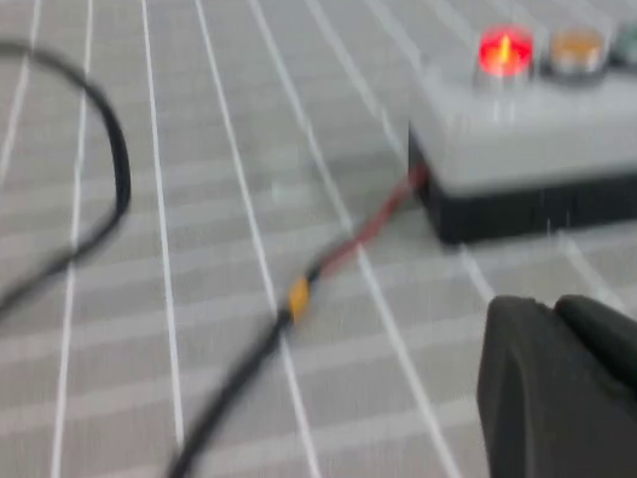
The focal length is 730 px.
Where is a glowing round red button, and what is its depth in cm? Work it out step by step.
Location: (505, 49)
Opposite edges: (479, 51), (532, 51)
Size in the image = 532 - 479 = 53 px
Real size ≈ 2.3 cm
Distance from the camera = focal length * real size / size in the image = 730 * 2.3 / 53 = 31.7 cm
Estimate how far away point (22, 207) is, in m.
0.43
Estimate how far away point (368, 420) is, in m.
0.29
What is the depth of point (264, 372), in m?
0.31
